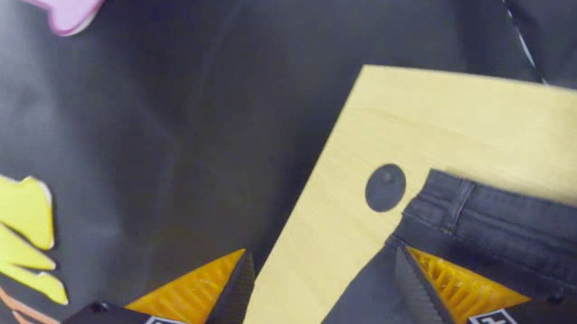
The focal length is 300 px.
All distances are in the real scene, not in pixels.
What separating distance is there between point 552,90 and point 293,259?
1.297ft

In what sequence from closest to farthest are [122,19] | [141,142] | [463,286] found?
[463,286]
[122,19]
[141,142]

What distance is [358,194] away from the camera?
13.03 inches

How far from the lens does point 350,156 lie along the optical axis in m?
0.370

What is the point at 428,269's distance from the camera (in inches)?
4.54

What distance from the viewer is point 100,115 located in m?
0.343

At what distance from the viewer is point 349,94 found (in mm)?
429

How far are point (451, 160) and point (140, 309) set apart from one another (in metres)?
0.255

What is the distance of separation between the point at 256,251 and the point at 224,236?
0.065 metres

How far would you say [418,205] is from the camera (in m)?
0.217

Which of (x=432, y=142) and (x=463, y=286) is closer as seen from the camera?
(x=463, y=286)

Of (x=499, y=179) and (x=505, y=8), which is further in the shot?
(x=505, y=8)

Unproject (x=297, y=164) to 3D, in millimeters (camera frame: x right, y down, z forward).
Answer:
(15, 5, 451)

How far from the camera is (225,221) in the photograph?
45.1cm

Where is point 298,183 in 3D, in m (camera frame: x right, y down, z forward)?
(0.016, 0.040, 0.462)

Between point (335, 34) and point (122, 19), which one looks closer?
point (122, 19)

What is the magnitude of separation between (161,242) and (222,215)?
12.5 centimetres

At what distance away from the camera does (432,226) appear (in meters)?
0.197

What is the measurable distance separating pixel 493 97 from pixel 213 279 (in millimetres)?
258

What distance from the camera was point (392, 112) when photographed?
0.323 meters

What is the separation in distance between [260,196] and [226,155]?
0.090 meters

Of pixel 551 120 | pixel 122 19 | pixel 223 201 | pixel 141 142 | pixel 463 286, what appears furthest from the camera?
pixel 223 201

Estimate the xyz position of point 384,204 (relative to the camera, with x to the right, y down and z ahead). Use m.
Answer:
(0.099, 0.052, 0.286)
